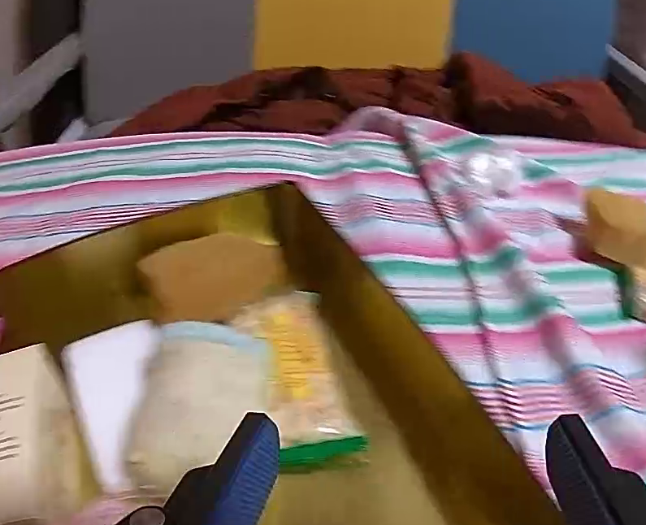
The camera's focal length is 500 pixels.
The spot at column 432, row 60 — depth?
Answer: Around 36.2 inches
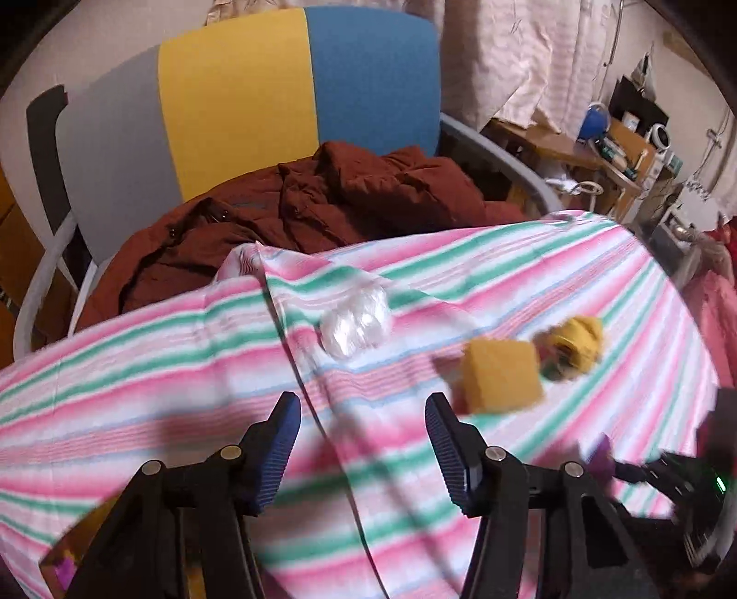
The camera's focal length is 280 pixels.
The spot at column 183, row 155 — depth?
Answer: Around 20.0 inches
